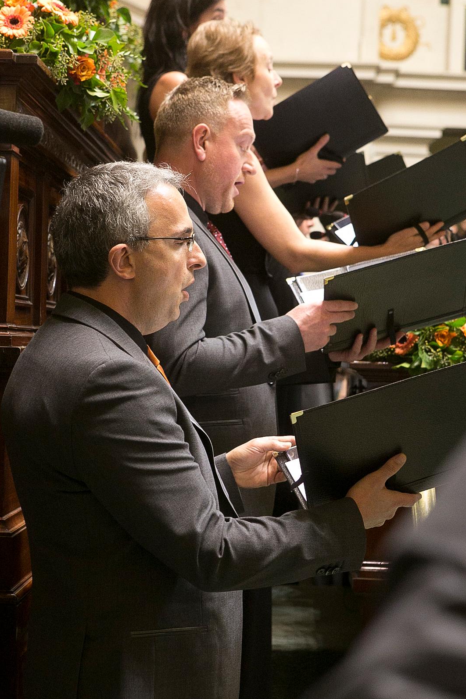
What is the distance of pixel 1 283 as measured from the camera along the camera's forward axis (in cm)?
204

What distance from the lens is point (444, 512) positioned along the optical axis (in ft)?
1.33

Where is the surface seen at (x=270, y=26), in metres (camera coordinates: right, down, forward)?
(0.38, -3.25, 9.56)

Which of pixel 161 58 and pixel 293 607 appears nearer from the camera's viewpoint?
pixel 161 58

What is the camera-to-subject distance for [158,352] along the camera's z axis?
2104mm

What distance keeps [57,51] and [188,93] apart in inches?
12.8

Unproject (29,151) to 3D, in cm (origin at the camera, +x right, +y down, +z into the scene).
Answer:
(-47, -46, 220)

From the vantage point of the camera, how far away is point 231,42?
2.60 meters

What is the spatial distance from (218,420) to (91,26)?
3.51ft

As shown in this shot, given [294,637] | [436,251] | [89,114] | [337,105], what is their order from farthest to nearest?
[294,637] → [337,105] → [89,114] → [436,251]

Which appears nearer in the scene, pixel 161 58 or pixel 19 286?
pixel 19 286

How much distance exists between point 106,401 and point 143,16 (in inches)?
343

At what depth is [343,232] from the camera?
2688mm

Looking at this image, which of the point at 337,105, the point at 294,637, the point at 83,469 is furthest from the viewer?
the point at 294,637

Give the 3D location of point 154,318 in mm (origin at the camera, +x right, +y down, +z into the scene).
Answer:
(-138, -54, 1688)

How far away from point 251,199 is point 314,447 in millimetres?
1203

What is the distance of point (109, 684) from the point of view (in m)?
1.51

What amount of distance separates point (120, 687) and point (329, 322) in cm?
93

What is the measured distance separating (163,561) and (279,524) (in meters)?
0.20

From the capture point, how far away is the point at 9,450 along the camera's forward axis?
5.18ft

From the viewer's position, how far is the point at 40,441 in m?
1.50

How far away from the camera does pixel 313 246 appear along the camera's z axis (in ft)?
8.36

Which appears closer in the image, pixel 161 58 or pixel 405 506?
pixel 405 506
